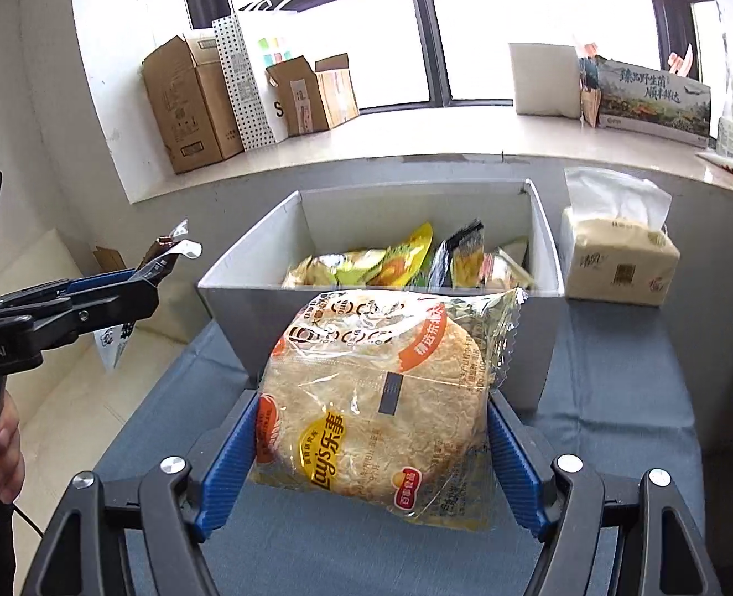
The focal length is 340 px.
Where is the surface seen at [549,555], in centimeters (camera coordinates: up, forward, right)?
(-4.7, 4.2, 3.4)

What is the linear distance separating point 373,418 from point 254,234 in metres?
0.302

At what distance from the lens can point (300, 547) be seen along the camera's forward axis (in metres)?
0.194

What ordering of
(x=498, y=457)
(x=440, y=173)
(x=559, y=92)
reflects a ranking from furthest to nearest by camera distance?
(x=559, y=92) > (x=440, y=173) > (x=498, y=457)

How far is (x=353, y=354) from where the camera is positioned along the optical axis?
106mm

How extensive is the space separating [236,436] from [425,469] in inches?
2.15

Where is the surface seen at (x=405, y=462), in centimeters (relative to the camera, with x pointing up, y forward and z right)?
(-4.5, 8.6, 1.1)

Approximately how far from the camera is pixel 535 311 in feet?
0.623

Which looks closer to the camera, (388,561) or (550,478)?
(550,478)

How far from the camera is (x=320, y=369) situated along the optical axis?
0.352 ft

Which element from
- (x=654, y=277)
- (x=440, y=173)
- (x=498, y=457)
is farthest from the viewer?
(x=440, y=173)

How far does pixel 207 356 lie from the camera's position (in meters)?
0.383

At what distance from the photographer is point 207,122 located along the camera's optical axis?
2.387 feet

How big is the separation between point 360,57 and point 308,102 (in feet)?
0.975

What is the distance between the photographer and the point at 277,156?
2.087ft

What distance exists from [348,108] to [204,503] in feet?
3.272

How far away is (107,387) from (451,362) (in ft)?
3.412

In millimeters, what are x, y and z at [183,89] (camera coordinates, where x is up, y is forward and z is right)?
(552, 676, -481)

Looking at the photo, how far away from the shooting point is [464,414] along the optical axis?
0.090 m

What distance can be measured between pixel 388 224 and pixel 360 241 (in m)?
0.046

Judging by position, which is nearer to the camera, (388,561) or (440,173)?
(388,561)

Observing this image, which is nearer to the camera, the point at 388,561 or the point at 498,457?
the point at 498,457

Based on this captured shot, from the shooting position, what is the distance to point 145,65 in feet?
2.118
